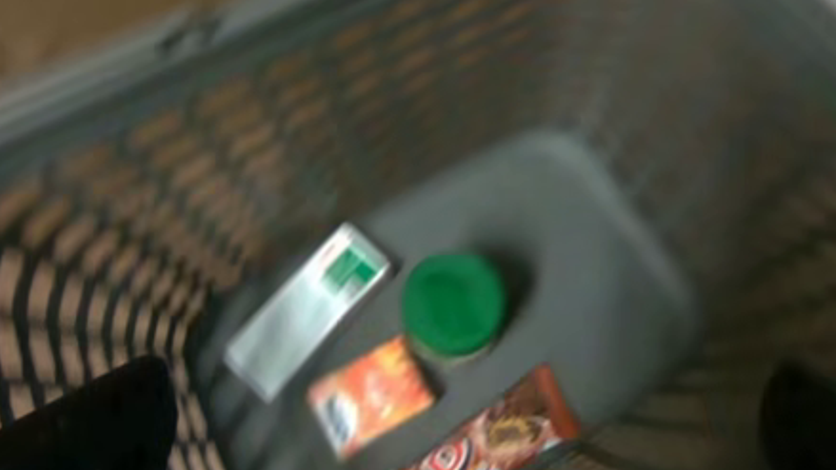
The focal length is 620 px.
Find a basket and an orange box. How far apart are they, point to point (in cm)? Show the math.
Basket: at (549, 86), depth ≈ 48.2 cm
Orange box: at (372, 396), depth ≈ 43.7 cm
Difference across the image ≈ 26.1 cm
Depth difference = 48.2 - 43.7 = 4.5 cm
Total distance = √(difference across the image² + depth difference²) = √(26.1² + 4.5²) = 26.5 cm
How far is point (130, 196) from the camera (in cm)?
34.4
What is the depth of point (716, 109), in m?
0.371
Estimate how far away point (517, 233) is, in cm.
50.2
